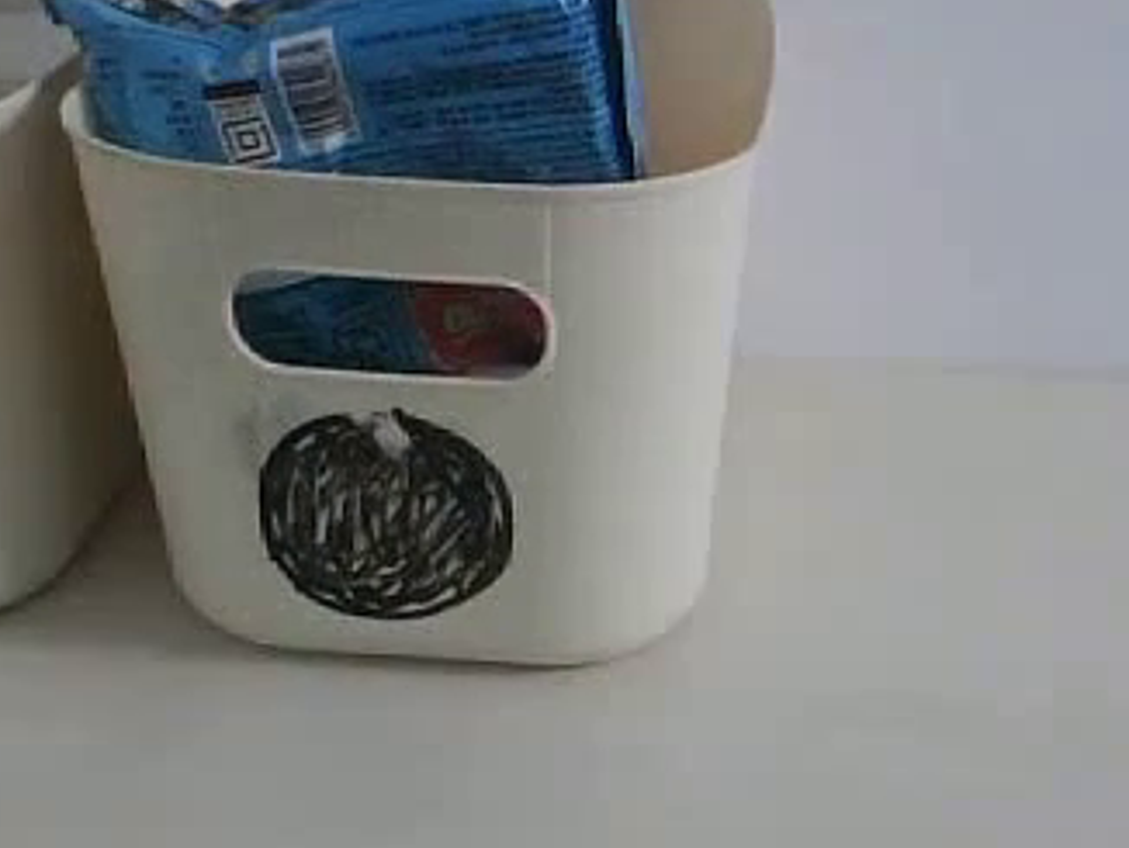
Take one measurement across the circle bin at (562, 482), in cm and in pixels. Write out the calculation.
Actual span ≈ 15.7 cm
Opposite edges: (144, 421), (735, 285)
Span in the image = √((735 − 144)² + (421 − 285)²) = 606 px
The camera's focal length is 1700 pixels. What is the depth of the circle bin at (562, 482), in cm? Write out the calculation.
Depth = focal length × actual span / span in the image = 1700 × 15.7 / 606 = 44.0 cm
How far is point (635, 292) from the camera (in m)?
0.412
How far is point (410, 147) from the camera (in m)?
0.443
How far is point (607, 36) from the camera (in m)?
0.433
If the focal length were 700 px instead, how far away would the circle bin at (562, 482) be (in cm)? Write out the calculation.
Depth = focal length × actual span / span in the image = 700 × 15.7 / 606 = 18.1 cm
